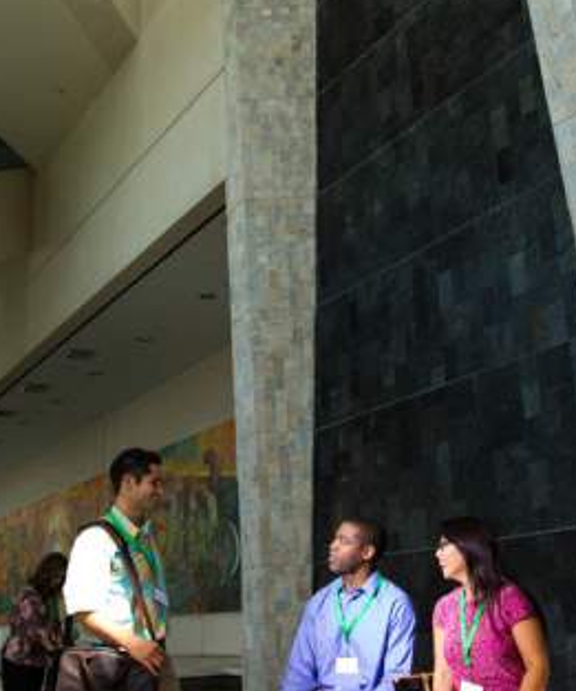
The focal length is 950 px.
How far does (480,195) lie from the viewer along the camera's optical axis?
5222 mm

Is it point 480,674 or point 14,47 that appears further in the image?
point 14,47

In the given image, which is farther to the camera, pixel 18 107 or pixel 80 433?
pixel 80 433

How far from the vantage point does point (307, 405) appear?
648 cm

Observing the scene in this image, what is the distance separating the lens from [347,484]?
6017 mm

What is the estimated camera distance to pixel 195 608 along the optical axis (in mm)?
12948

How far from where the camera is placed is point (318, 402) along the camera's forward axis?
6.39 meters

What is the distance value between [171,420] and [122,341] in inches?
77.4

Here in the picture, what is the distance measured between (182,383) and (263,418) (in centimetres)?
774

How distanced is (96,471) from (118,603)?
1363 cm

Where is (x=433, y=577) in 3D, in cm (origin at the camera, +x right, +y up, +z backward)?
(78, -123, -525)

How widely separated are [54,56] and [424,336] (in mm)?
7742

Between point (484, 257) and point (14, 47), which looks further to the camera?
point (14, 47)

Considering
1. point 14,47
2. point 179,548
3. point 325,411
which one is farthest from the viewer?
point 179,548

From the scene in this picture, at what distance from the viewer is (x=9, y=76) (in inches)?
468

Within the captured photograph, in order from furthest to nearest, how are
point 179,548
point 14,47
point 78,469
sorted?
point 78,469 > point 179,548 > point 14,47

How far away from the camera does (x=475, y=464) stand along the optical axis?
16.5ft

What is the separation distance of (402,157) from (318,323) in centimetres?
130

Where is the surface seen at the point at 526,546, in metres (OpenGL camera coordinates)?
(1.12, -0.94, -4.64)

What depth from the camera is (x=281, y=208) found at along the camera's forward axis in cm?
688

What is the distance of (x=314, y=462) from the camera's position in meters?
6.36

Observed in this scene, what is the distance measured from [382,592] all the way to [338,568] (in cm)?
18

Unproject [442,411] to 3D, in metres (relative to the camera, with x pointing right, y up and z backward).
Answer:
(0.84, -0.35, -5.28)
